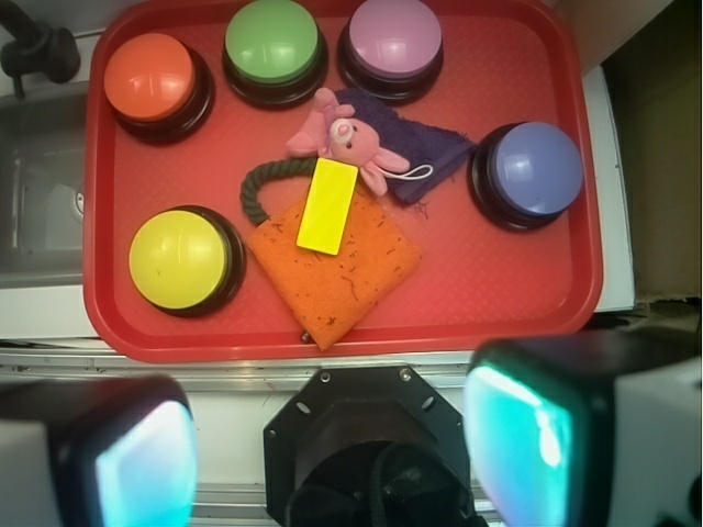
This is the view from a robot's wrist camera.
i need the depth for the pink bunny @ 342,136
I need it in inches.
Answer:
around 9.8 in
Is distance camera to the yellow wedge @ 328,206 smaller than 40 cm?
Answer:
yes
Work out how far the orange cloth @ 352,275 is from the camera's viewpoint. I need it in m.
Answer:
around 0.263 m
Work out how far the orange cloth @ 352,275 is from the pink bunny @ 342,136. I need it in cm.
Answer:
around 9.7 cm
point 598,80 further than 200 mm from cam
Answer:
yes
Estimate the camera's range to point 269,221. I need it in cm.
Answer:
around 27.0 cm
